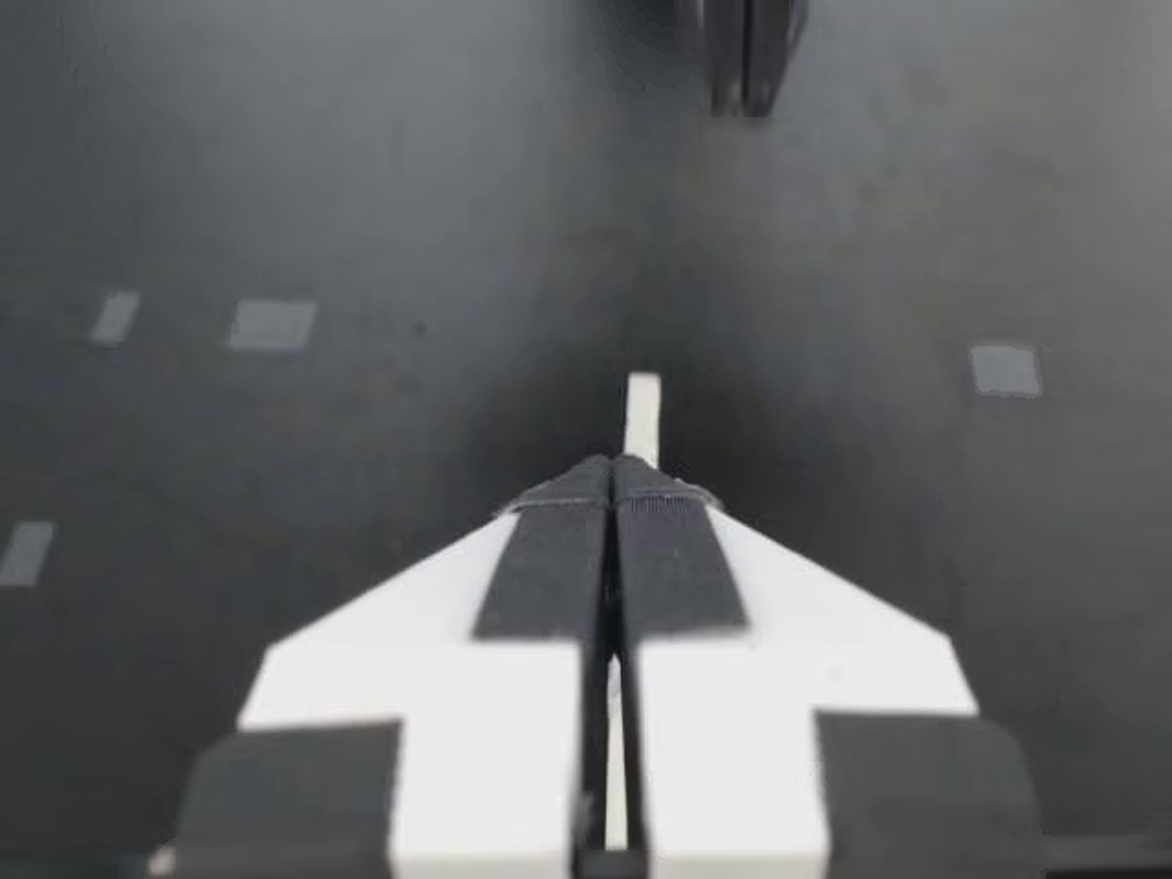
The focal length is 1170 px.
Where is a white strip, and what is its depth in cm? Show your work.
Location: (30, 541)
Edges: (14, 587), (35, 523)
Apparent span = sqrt((35 - 14)**2 + (587 - 523)**2) = 67 px
Actual span ~ 1.8 cm
Distance = focal length * actual span / apparent span = 1170 * 1.8 / 67 = 31.4 cm
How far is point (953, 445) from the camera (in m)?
0.33
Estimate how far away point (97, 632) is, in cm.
28.6
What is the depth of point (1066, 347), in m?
0.35
